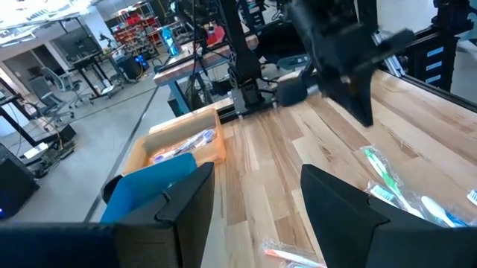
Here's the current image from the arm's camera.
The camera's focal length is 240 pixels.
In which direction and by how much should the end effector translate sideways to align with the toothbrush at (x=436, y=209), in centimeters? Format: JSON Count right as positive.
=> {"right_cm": 24.6}
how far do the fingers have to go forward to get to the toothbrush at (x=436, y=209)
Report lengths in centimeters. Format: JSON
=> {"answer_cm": 16.4}
